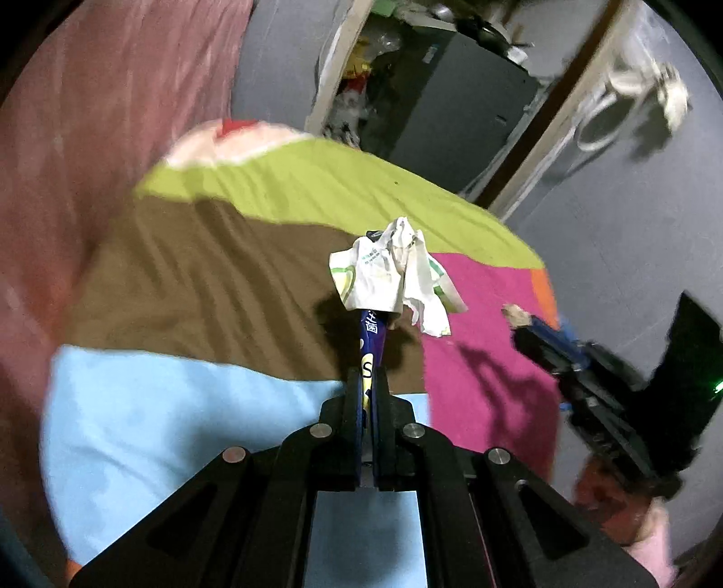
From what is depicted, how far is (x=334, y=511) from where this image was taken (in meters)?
0.119

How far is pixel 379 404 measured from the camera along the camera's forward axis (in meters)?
0.091

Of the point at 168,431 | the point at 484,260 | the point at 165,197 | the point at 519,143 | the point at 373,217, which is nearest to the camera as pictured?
the point at 168,431

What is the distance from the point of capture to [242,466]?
0.197 ft

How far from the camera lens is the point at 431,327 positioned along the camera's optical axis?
0.129 metres

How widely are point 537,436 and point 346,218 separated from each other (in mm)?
273

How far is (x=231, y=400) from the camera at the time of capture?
0.430 ft

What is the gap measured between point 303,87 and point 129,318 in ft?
2.160

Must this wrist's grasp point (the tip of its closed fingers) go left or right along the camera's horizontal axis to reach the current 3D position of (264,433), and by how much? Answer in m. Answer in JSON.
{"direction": "left", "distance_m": 0.052}

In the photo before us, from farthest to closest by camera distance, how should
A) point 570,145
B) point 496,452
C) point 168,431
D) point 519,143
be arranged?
1. point 519,143
2. point 570,145
3. point 168,431
4. point 496,452

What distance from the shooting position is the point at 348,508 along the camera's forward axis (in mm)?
122

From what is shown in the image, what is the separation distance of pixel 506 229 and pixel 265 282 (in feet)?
1.010

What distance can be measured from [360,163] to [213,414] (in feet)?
1.042

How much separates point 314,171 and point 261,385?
0.756 ft

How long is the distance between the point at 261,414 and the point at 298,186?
215 mm

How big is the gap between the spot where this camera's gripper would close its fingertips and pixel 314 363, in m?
0.042

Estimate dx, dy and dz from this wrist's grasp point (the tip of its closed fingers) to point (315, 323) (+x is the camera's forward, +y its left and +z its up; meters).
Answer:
(0.049, 0.031, 0.023)

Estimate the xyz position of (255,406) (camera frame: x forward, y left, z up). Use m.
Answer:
(0.134, 0.058, -0.054)

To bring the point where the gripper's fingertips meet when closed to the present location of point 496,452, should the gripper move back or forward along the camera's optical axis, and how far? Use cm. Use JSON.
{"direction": "back", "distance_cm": 6.7}

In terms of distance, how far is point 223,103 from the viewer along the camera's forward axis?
0.391 metres

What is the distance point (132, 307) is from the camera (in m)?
0.130

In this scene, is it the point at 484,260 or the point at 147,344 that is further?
the point at 484,260

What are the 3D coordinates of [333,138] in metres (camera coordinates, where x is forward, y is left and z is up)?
(1.317, 0.161, 0.910)

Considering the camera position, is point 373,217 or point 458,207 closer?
point 373,217

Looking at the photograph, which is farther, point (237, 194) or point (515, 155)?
point (515, 155)

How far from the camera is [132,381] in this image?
4.34 inches

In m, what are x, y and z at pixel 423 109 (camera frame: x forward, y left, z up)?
(0.876, -0.236, 0.768)
